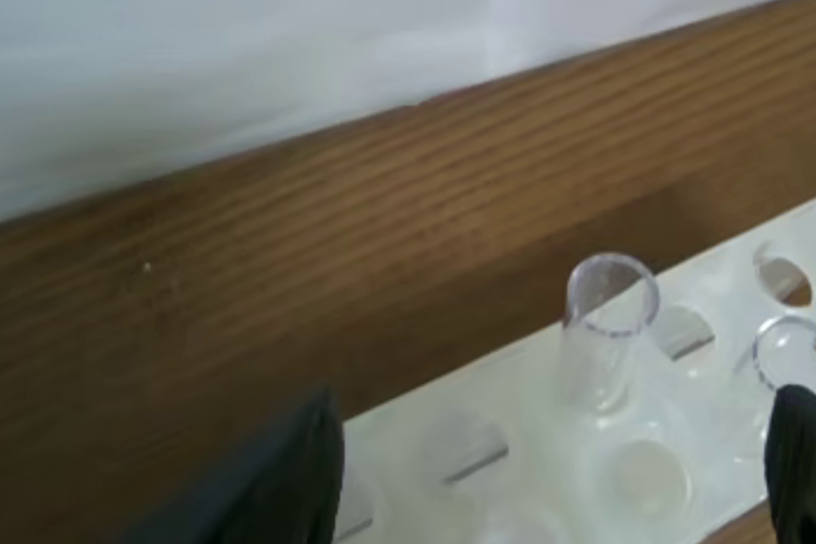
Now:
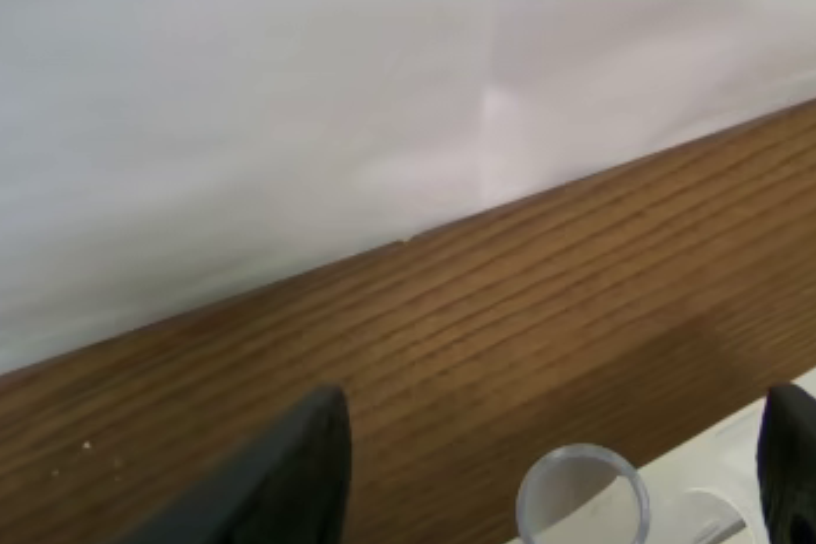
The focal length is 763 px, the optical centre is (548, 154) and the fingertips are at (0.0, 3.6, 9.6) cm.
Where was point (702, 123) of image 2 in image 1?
[684, 13]
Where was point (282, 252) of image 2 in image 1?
[303, 111]
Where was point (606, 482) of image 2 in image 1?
[632, 281]
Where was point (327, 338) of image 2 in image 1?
[349, 186]
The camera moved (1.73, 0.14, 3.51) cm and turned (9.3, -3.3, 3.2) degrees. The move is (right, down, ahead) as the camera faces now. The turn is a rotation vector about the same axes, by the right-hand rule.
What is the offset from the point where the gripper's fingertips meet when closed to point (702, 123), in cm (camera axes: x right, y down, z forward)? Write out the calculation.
Match in image 1: (684, 13)
Lens distortion: small
Corrected for the turn = (684, 13) rotated by (-9.3, 3.3, -3.2) degrees = (723, 129)
Shift in x = 723 - 702 = 21 px
Pixels from centre = 723 - 548 = 175 px
Depth = (focal length * move right - pixels from centre * move ahead) / shift = (763 * 1.73 - 175 * 3.51) / 21 = (1319.99 - 614.25) / 21 = 705.74 / 21 = 33.6 cm
Right of the camera = (x - centre x) * depth / focal length = (702 - 548) * 33.6 / 763 = 6.8 cm
Down from the camera = (y - centre y) * depth / focal length = (123 - 154) * 33.6 / 763 = -1.4 cm
Offset = (right, down, depth) - fingertips = (6.8, -1.4, 33.6) - (0.0, 3.6, 9.6) = (6.8, -5.0, 24.0) cm
If I closed now, would that point be between the fingertips? no
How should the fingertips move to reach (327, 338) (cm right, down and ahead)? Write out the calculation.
Match in image 1: (349, 186)
Lens distortion: small
Corrected for the turn = (349, 186) rotated by (-9.3, 3.3, -3.2) degrees = (397, 321)
Shift in x = 397 - 327 = 70 px
Pixels from centre = 397 - 548 = -151 px
Depth = (focal length * move right - pixels from centre * move ahead) / shift = (763 * 1.73 - (-151) * 3.51) / 70 = (1319.99 - (-530.01)) / 70 = 1850 / 70 = 26.4 cm
Right of the camera = (x - centre x) * depth / focal length = (327 - 548) * 26.4 / 763 = -7.6 cm
Down from the camera = (y - centre y) * depth / focal length = (338 - 154) * 26.4 / 763 = 6.4 cm
Offset = (right, down, depth) - fingertips = (-7.6, 6.4, 26.4) - (0.0, 3.6, 9.6) = (-7.6, 2.8, 16.8) cm
If I closed now, would that point be between the fingertips? no
